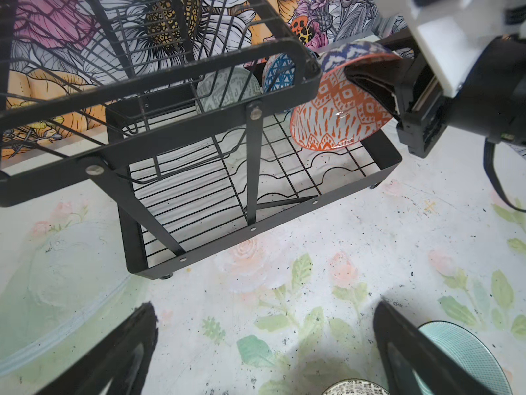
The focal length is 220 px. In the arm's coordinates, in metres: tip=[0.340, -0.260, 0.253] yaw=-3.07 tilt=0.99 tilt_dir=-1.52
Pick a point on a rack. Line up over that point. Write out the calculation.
Rack: at (266, 226)
Spot straight below the gripper: (259, 324)
Error right in the image ≈ 0.009 m
Error up in the image ≈ 0.113 m
Image right, in the arm's axes = (cos(yaw), sin(yaw)) = (cos(-3.07), sin(-3.07)) = (-0.997, -0.072)
Image up, in the arm's axes = (-sin(yaw), cos(yaw)) = (0.072, -0.997)
Move = error right * image right + error up * image up = 0.009 * (-0.997, -0.072) + 0.113 * (0.072, -0.997) = (-0.001, -0.113) m
Target = tip + move = (0.340, -0.260) + (-0.001, -0.113) = (0.339, -0.373) m
Distance to move = sqrt((-0.001)^2 + (-0.113)^2) = 0.113 m
Lined up already (within 0.02 m)? 0.113 >= 0.02, so no
